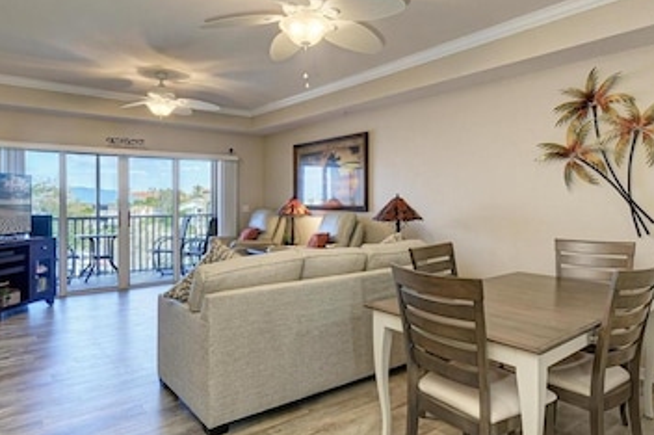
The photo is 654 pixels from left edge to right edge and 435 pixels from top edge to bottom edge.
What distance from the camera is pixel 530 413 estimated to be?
1.81 m

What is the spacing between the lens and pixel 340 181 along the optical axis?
6.08 m

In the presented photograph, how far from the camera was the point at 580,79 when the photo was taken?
3.70 m

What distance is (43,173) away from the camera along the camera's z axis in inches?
222

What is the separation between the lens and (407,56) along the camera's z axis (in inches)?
173

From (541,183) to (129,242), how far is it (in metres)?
5.26

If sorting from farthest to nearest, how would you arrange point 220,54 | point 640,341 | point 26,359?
point 220,54
point 26,359
point 640,341

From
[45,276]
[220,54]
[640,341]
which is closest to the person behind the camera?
[640,341]

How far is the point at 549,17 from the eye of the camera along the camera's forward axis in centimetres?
339

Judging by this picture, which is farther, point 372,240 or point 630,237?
point 372,240

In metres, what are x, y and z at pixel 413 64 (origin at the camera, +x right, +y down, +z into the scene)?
(0.81, -1.50, 4.44)

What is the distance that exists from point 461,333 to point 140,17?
3.06 m

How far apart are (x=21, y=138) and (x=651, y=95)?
21.0 feet

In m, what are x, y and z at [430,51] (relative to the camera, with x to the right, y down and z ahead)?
(0.92, -1.54, 4.20)

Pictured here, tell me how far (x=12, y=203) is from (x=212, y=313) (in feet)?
12.4

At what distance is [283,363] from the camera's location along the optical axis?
9.02 feet

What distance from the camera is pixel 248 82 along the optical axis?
5178mm

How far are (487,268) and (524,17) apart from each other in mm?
2197

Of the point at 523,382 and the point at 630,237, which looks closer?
the point at 523,382

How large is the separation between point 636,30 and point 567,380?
2.31m

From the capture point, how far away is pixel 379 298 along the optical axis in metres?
3.23

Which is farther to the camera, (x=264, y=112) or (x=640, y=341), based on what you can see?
(x=264, y=112)

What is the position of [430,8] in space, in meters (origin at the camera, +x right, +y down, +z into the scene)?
(0.72, -1.51, 3.28)
